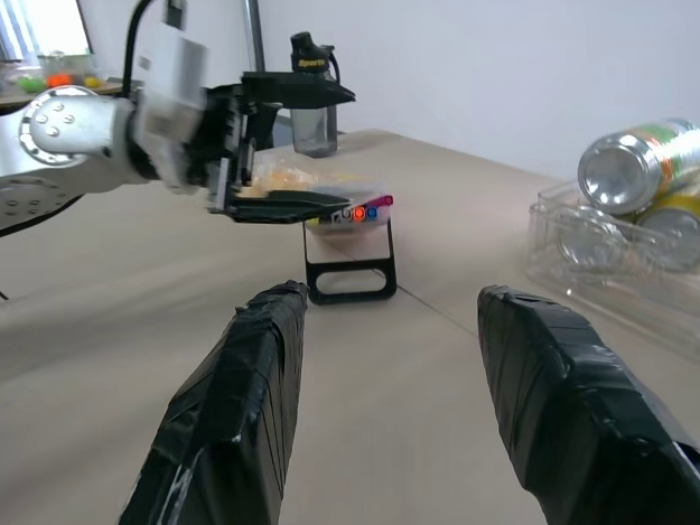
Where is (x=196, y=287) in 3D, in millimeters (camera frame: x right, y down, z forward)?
(-145, 23, 417)

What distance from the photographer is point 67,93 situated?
27.9 cm

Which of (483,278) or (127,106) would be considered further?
(483,278)

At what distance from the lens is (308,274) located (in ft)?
1.29

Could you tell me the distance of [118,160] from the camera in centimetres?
28.2

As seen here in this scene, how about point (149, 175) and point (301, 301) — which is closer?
point (301, 301)

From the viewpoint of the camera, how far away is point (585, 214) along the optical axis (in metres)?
0.36

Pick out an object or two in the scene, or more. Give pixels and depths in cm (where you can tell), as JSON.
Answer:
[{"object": "pen holder", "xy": [348, 263], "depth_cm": 39.7}, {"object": "tabletop", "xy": [464, 363]}]

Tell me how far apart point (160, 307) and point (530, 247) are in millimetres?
347

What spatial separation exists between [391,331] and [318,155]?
519mm

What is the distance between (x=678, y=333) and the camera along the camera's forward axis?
328 mm

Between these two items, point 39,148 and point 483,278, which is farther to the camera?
point 483,278

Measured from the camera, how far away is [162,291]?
0.41 meters

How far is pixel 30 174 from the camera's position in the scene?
271mm

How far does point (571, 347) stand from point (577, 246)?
1.171ft

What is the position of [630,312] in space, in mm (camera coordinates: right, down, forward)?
(224, 40, 352)

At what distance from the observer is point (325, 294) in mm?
386

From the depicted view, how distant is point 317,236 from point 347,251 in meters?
0.03
